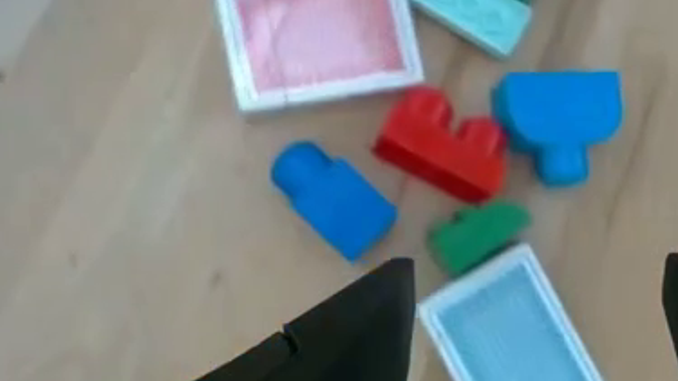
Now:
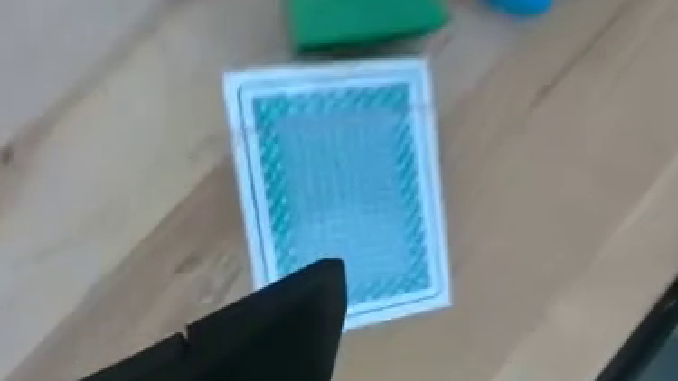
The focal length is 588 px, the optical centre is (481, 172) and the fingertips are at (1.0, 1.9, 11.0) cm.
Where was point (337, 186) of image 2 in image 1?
[506, 347]
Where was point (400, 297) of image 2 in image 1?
out of view
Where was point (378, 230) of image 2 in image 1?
[541, 362]
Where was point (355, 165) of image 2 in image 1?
[511, 327]
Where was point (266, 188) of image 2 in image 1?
[467, 368]
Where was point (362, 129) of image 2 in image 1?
[506, 302]
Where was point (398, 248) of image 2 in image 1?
[558, 367]
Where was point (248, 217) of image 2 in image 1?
out of view
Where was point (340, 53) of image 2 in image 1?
[476, 264]
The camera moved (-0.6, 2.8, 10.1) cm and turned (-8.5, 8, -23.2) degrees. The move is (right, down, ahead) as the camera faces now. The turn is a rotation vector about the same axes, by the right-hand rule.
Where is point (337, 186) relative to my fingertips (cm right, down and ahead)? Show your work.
In image 1: (506, 347)
Lens distortion: small
With the camera's turn undone = (506, 347) rotated by (8.5, -8, 23.2) degrees = (374, 239)
Shift in y = 239 - 186 = 53 px
Pixels from centre = 239 - 172 = 67 px
Depth = (focal length * move down - pixels from centre * move ahead) / shift = (588 * 2.8 - 67 * 10.1) / 53 = (1646.4 - 676.7) / 53 = 969.7 / 53 = 18.3 cm
Right of the camera = (x - centre x) * depth / focal length = (337 - 481) * 18.3 / 588 = -4.5 cm
Down from the camera = (y - centre y) * depth / focal length = (186 - 172) * 18.3 / 588 = 0.4 cm
Offset = (right, down, depth) - fingertips = (-4.5, 0.4, 18.3) - (1.0, 1.9, 11.0) = (-5.5, -1.5, 7.3) cm
Between the fingers? no
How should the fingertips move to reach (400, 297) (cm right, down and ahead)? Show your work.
In image 1: out of view, so can't triangulate
Depth ~ 20.6 cm
Right of the camera = (x - centre x) * depth / focal length = (400 - 481) * 20.6 / 588 = -2.8 cm
Down from the camera = (y - centre y) * depth / focal length = (297 - 172) * 20.6 / 588 = 4.4 cm
Offset = (right, down, depth) - fingertips = (-2.8, 4.4, 20.6) - (1.0, 1.9, 11.0) = (-3.8, 2.5, 9.6) cm
Between the fingers? no
